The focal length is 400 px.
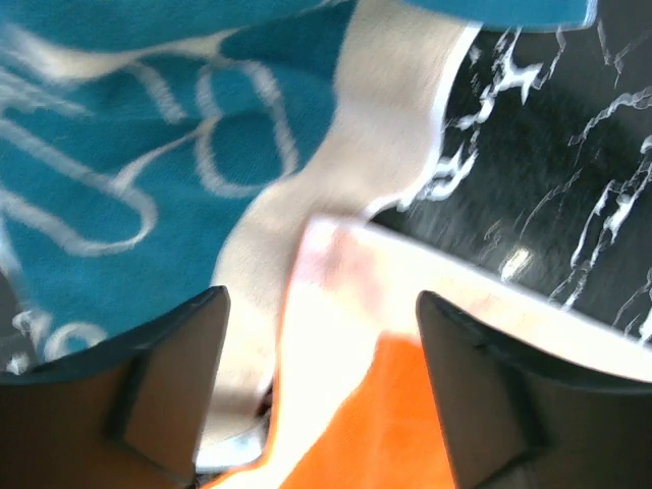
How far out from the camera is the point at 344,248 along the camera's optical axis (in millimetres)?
200

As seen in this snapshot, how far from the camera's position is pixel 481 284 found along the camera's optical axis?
0.210 meters

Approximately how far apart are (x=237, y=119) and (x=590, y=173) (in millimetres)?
166

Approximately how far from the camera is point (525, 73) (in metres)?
0.172

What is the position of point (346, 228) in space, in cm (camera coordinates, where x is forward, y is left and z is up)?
(19.6, -1.0, 1.0)

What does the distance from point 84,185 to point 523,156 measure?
0.199 metres

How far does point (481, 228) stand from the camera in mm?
200

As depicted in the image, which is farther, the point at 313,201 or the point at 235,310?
the point at 235,310

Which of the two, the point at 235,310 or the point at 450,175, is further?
the point at 235,310

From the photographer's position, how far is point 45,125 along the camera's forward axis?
164 mm

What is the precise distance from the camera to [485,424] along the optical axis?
0.087 meters

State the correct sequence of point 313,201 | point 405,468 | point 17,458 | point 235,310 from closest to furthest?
1. point 17,458
2. point 313,201
3. point 235,310
4. point 405,468

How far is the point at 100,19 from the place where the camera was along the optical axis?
0.125 m

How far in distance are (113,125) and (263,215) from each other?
0.242ft

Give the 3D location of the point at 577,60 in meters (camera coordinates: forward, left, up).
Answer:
(0.170, -0.108, 0.081)

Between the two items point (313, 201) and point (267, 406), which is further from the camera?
point (267, 406)

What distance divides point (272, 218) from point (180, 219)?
4.2 centimetres

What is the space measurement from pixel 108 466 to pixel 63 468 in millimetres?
11

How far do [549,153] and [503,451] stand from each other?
0.153 metres

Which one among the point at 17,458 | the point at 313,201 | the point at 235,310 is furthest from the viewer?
the point at 235,310

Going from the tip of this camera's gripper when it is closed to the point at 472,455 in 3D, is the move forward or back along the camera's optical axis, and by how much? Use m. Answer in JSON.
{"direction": "back", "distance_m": 0.055}

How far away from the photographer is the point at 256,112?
0.512 feet

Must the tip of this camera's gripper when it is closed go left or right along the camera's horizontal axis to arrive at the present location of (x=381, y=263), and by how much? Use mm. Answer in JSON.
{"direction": "right", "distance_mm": 30}

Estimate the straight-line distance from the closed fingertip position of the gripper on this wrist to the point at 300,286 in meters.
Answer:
0.054

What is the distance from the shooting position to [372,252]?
0.663ft

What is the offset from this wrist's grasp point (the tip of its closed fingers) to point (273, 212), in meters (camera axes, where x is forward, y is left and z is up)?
(0.043, 0.024, 0.037)

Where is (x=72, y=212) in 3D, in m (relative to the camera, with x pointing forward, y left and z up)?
(0.174, 0.113, 0.016)
